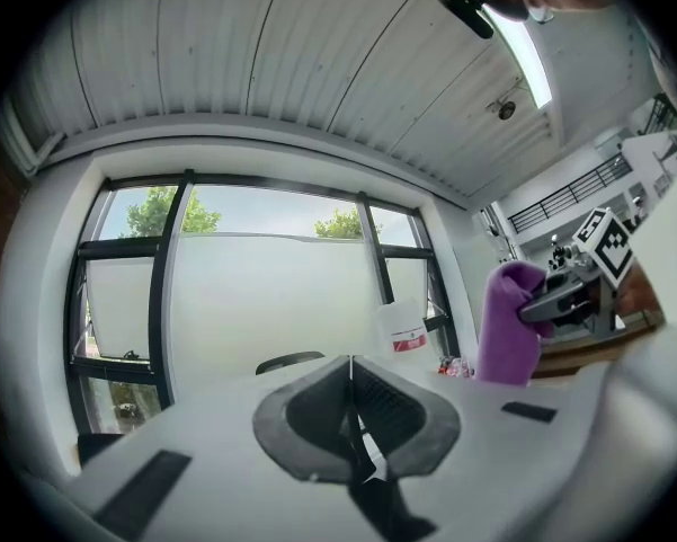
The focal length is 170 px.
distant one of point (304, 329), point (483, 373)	point (304, 329)
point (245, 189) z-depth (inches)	52.3
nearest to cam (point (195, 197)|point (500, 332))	point (500, 332)
